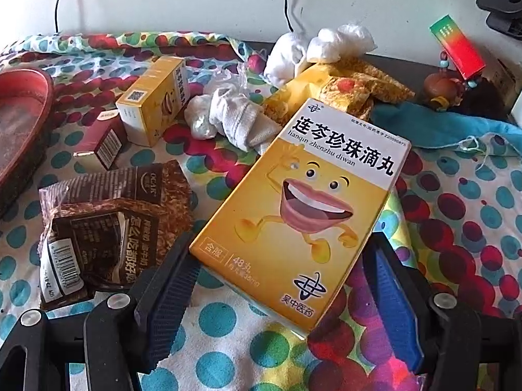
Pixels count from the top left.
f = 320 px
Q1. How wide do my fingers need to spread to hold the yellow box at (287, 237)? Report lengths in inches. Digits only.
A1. 2

